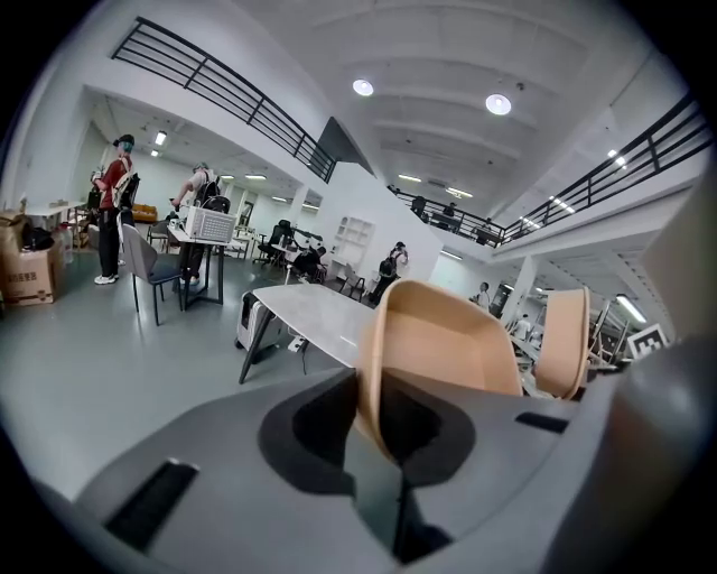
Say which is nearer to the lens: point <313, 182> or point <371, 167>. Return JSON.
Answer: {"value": "point <313, 182>"}
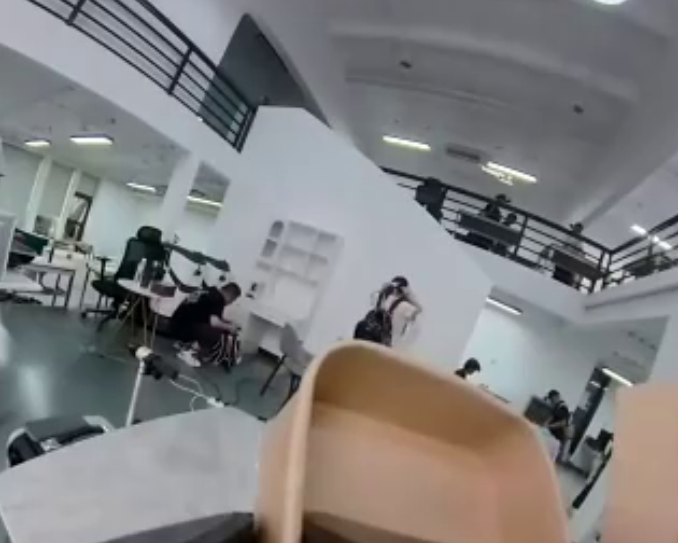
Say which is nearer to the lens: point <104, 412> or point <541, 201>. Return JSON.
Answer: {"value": "point <104, 412>"}
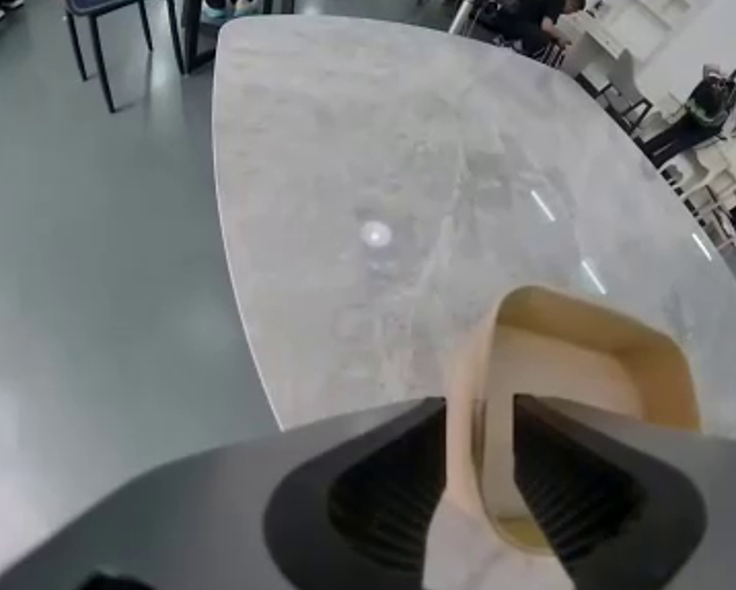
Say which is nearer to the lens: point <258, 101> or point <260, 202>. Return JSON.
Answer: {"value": "point <260, 202>"}
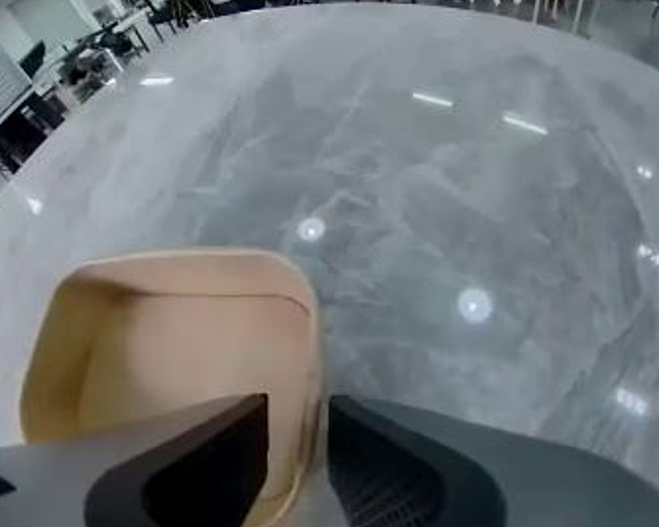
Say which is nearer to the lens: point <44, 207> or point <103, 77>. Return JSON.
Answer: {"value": "point <44, 207>"}
